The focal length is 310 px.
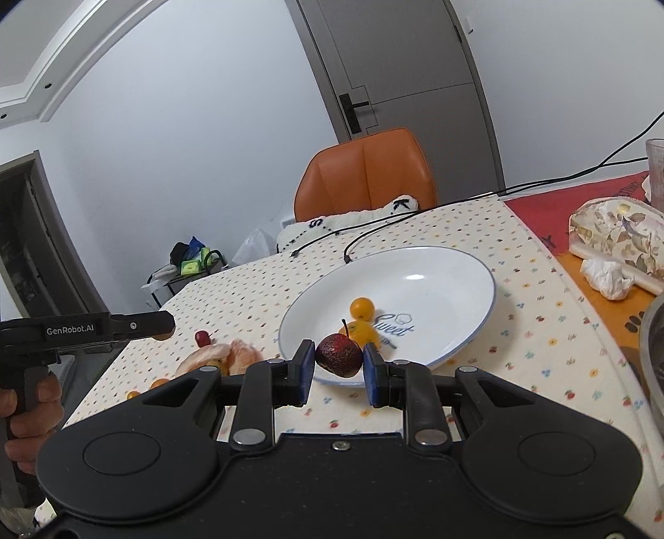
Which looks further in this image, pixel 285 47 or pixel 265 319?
pixel 285 47

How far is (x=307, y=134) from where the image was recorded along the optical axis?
1.612m

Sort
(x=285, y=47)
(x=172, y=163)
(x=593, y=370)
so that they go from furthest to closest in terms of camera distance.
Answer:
(x=172, y=163) → (x=285, y=47) → (x=593, y=370)

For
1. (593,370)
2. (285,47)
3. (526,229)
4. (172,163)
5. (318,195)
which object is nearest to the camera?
(593,370)

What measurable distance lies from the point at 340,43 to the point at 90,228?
2438mm

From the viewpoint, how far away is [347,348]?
13.1cm

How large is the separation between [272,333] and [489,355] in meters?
0.246

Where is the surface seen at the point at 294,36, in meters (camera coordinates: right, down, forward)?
(-0.258, -1.322, 1.337)

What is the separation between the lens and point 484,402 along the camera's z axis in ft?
0.221

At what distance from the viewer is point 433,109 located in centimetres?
146.0

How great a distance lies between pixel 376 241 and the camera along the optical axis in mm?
514

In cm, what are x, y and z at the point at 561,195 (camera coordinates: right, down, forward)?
(38.4, -13.7, 43.0)

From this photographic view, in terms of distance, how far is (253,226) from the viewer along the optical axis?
6.227 feet

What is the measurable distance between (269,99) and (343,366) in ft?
5.859

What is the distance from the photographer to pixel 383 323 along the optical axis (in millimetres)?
302

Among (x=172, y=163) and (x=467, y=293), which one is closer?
(x=467, y=293)

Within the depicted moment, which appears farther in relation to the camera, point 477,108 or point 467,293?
point 477,108

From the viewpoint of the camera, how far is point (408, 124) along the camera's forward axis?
151.9 centimetres

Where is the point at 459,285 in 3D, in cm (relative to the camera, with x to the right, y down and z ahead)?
(11.5, 1.1, 28.7)

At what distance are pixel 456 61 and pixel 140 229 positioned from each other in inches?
94.37

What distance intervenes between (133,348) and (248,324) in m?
0.263

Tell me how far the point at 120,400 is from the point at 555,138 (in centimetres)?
139.6

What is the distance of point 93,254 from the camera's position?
2123 mm
